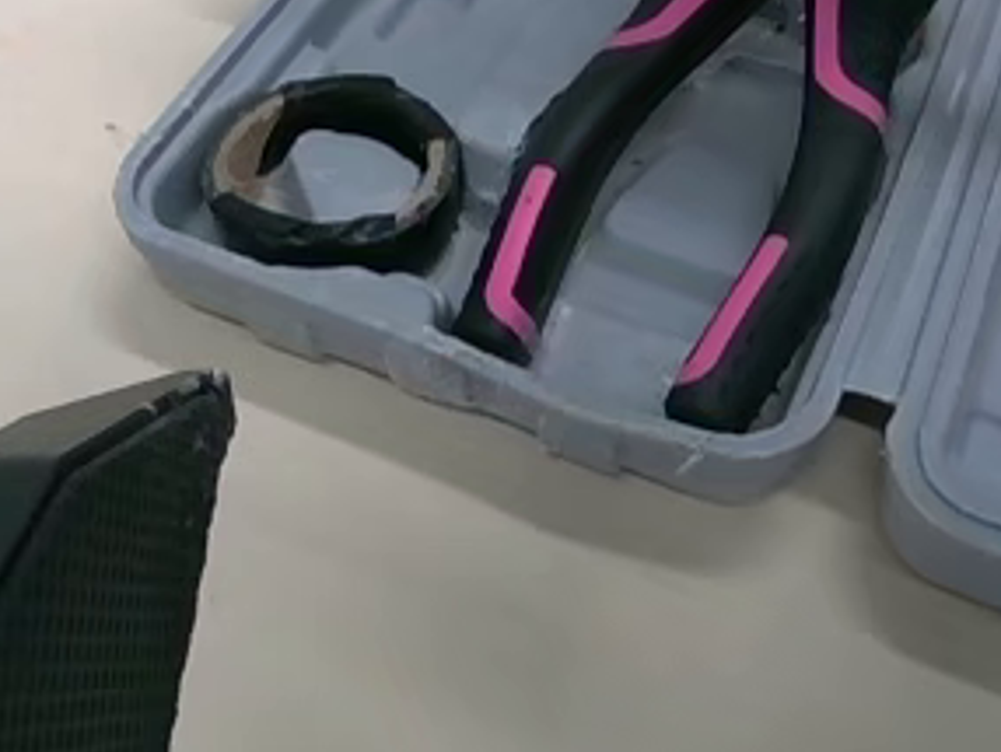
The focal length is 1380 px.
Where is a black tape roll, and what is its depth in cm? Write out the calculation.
Pixel: (362, 106)
Edges: (204, 173), (460, 173)
Apparent size = 460 − 204 = 256 px
Actual size ≈ 4.2 cm
Distance from the camera = focal length × actual size / apparent size = 1380 × 4.2 / 256 = 22.6 cm
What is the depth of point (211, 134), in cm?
23.4
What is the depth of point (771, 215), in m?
0.217
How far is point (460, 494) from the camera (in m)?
0.209
